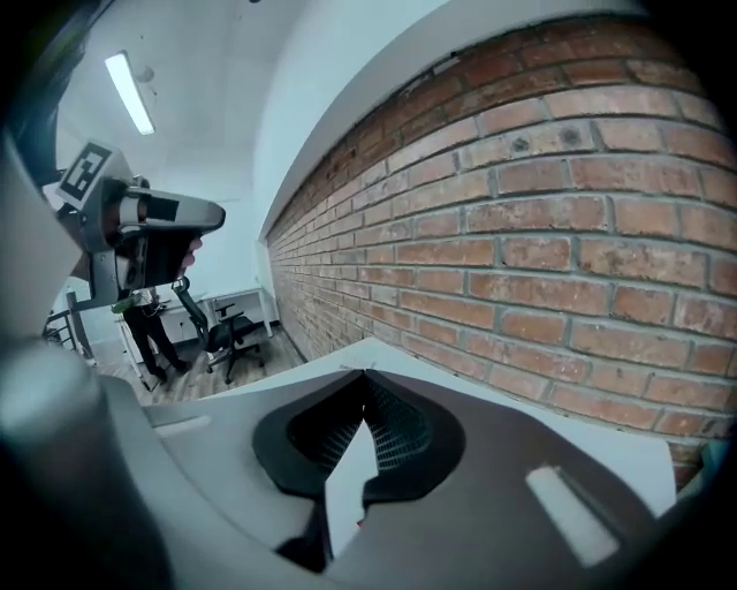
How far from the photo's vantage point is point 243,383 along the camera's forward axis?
130.9 centimetres

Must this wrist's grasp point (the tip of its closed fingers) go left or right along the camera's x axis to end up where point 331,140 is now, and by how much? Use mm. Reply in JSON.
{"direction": "left", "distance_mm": 111}

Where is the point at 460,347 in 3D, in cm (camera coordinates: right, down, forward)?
(20.0, 12.6, 33.4)

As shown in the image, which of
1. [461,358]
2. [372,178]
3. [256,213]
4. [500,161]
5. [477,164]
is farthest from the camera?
[256,213]

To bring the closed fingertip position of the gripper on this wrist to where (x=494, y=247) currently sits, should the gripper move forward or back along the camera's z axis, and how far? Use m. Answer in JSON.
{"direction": "forward", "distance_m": 0.144}

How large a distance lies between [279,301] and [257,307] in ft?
1.70

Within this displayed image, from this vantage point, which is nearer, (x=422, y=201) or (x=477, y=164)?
(x=477, y=164)

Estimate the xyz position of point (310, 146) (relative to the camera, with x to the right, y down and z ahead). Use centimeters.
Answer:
(-19.3, -48.6, 48.1)

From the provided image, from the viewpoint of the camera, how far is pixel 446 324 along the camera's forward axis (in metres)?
0.35

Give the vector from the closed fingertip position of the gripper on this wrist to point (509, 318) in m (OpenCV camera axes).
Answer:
(0.254, -0.001, 0.141)

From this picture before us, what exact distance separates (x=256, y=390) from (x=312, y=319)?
79.8 cm

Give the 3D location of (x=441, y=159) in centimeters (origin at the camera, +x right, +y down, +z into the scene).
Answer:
(15.0, -25.8, 28.3)

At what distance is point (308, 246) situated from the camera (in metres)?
0.95

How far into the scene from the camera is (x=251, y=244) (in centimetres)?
236.5

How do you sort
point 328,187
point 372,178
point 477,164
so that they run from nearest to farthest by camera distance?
point 477,164, point 372,178, point 328,187

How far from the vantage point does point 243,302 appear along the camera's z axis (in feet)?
7.45

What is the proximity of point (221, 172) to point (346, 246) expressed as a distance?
3.15m

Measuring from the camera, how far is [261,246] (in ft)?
8.04

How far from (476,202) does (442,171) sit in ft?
0.32

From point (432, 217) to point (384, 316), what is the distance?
1.022ft

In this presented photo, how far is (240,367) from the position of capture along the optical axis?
154.4cm

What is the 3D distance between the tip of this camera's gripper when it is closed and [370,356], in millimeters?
388

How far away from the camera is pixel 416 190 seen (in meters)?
0.35

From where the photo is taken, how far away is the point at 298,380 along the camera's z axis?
0.37 metres

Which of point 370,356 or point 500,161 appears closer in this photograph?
point 500,161

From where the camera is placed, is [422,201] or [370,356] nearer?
[422,201]

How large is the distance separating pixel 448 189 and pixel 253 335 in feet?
9.34
